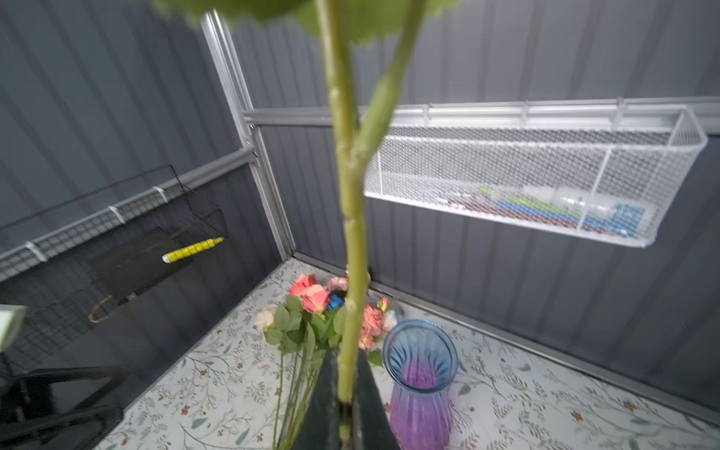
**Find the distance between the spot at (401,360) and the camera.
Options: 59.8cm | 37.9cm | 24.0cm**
37.9cm

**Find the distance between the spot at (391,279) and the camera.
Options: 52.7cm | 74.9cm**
74.9cm

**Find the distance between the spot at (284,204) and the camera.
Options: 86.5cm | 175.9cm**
86.5cm

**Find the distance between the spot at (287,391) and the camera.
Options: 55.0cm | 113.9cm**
55.0cm

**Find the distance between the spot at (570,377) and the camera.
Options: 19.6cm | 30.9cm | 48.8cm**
48.8cm

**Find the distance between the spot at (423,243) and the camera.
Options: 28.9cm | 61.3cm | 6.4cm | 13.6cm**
61.3cm

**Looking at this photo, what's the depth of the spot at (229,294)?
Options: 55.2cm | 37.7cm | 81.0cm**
81.0cm

